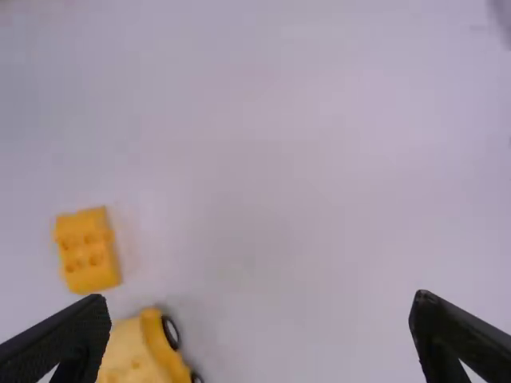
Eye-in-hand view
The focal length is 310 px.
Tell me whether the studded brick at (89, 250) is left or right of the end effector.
left

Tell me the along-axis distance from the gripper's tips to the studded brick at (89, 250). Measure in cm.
10.9

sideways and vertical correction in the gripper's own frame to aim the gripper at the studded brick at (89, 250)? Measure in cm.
11.9 left, then 5.8 down

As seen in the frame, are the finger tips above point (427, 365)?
yes

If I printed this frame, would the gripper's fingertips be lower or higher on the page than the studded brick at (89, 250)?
lower

